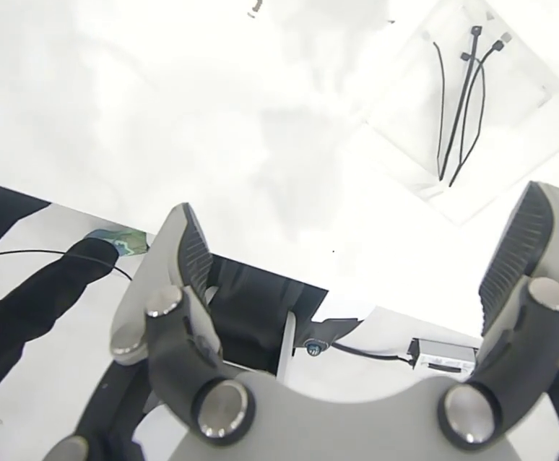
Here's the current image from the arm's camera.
how far apart point (226, 220) and point (387, 329)
[centimetres]
Around 130.5 centimetres.

Point (226, 220) is how far from the camera (centimetres)?
Around 28.6 centimetres.

Let me check the distance from point (22, 374) to point (433, 262). [centimetres]
Around 269.9 centimetres.

distance camera point (433, 262)
[centimetres]
Around 25.7 centimetres.

what depth is point (422, 433) at
[centimetres]
Around 5.7 centimetres.

From this vantage point, how far off is point (22, 374) (centimetres)?
Around 234.9 centimetres.

